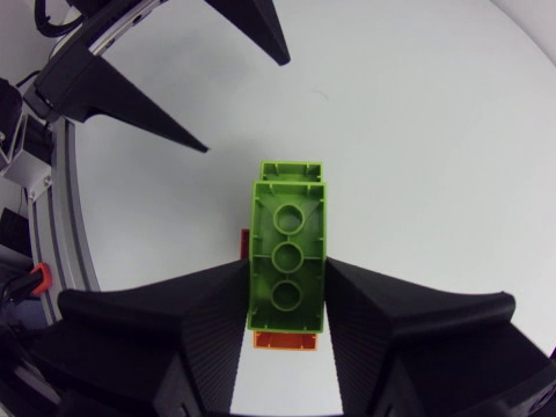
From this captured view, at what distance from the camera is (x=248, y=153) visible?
0.250 meters

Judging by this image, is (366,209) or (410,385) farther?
(366,209)

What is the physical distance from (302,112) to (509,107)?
0.956 ft

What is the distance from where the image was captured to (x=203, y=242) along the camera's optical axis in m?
0.233

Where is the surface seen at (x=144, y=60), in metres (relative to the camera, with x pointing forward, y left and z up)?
(0.311, 0.203, 0.216)

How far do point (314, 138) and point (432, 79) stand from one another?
0.581ft

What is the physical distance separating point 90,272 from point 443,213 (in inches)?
14.46

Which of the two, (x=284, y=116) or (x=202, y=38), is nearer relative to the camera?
(x=284, y=116)

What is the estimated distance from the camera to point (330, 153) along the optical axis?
242 mm

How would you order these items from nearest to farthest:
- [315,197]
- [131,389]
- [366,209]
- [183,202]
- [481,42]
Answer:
[131,389] → [315,197] → [366,209] → [183,202] → [481,42]

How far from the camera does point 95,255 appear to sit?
0.242 meters

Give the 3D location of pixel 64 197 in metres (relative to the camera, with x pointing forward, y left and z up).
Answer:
(0.234, 0.251, 0.009)

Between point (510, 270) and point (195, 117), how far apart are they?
382 millimetres

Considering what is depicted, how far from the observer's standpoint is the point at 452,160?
22.7 centimetres

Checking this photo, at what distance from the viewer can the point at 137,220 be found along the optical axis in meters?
0.246

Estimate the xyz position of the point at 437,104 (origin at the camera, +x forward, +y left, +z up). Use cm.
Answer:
(24.4, -18.1, 11.7)

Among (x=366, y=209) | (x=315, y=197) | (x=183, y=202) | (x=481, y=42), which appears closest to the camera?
(x=315, y=197)

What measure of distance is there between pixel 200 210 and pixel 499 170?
1.067 ft

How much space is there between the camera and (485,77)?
0.249m

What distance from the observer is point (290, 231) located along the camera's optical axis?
0.118 m

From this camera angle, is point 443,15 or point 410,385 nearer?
point 410,385

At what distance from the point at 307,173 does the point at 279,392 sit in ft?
0.624

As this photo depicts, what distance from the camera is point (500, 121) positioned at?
9.09 inches
